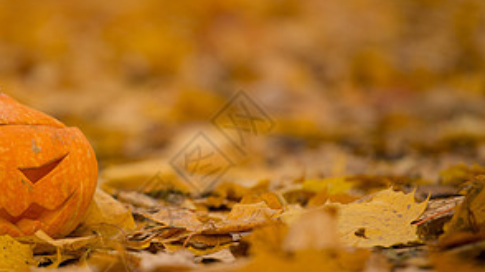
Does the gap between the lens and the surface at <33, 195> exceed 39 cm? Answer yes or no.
Yes

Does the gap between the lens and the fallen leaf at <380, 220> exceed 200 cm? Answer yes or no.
No

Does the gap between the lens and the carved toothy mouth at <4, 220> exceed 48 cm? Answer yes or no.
Yes

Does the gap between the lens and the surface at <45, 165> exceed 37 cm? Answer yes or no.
Yes

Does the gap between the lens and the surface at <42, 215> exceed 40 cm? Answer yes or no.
Yes

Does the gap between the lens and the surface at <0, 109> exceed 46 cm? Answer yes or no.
Yes

